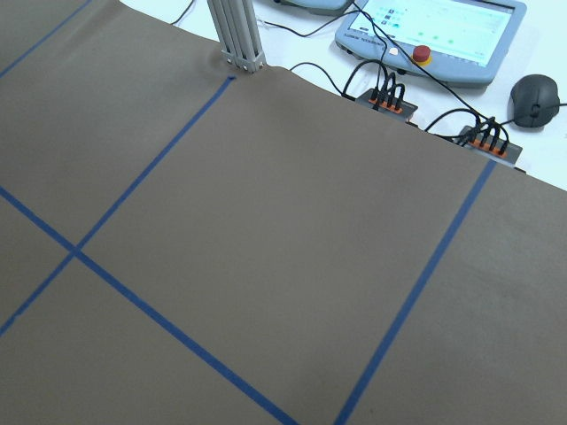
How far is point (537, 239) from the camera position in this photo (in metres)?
0.474

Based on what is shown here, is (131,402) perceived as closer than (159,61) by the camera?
Yes

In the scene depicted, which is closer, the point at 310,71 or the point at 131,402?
the point at 131,402

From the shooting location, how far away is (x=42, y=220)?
579 millimetres

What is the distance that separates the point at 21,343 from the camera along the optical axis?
1.624 feet

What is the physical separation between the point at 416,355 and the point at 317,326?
0.357 ft

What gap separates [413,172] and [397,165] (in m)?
0.023

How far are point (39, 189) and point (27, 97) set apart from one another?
0.205 metres

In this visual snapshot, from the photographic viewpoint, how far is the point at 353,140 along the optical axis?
57.2cm

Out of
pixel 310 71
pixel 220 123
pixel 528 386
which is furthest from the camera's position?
pixel 310 71

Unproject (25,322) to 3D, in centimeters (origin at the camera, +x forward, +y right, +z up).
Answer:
(50.8, -32.2, -13.9)

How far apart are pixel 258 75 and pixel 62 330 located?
455mm

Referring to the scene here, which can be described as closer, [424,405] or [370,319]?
[424,405]

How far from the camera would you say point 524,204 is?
495 millimetres

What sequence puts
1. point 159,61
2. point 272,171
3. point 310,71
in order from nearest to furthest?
point 272,171 < point 159,61 < point 310,71

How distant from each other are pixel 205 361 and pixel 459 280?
300 millimetres

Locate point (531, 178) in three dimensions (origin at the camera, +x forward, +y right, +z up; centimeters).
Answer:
(51.0, 30.7, 4.1)

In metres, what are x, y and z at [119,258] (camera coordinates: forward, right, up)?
(0.534, -0.216, -0.061)

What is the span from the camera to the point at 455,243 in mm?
484

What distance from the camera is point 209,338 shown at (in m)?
0.470

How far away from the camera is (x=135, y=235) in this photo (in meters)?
0.547

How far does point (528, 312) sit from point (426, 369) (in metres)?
0.128

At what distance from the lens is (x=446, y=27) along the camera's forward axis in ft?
2.471
